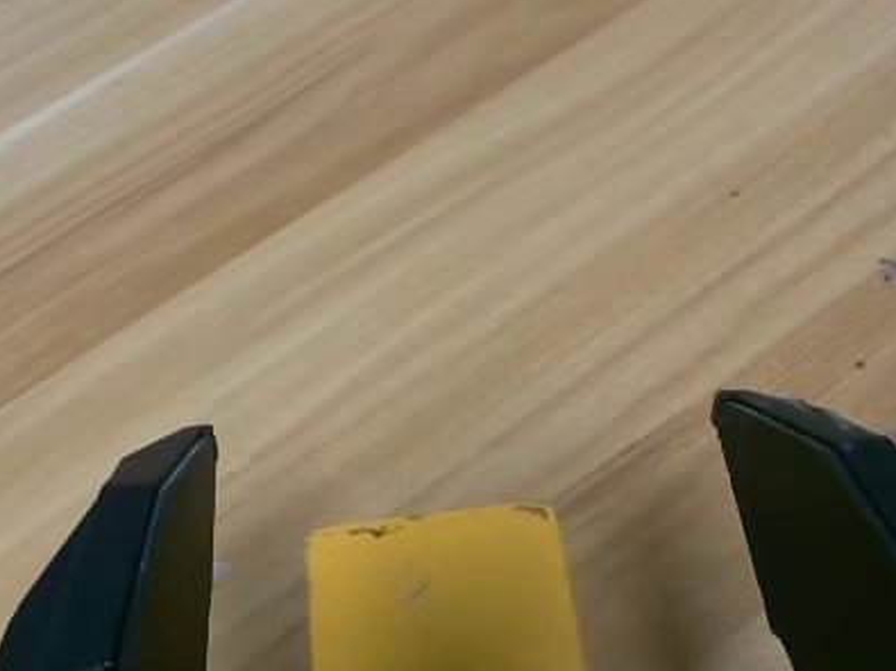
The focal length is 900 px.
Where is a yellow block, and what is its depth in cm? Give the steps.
Position in the image: (450, 624)
Endpoints: (315, 670), (580, 634)
Size in the image = √((580 - 315)² + (670 - 634)²) = 267 px
Actual size ≈ 3.9 cm
Distance from the camera = focal length × actual size / size in the image = 900 × 3.9 / 267 = 13.1 cm
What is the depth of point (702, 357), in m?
0.192
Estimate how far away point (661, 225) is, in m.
0.210
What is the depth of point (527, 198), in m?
0.219
